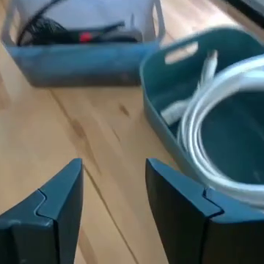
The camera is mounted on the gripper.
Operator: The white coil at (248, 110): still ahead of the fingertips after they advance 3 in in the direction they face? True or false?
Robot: true
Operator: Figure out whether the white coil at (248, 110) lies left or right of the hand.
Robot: right
